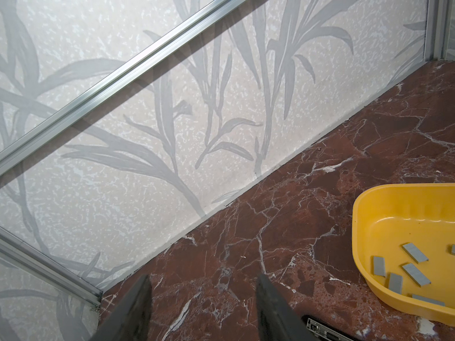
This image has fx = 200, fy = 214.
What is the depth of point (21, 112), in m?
0.382
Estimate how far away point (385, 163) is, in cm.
40.5
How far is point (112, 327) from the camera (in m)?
0.064
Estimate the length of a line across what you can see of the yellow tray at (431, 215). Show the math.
Actual span ≈ 16.4 cm
Edges: (417, 184), (417, 315)
Span in the image = 315 − 184 = 131 px
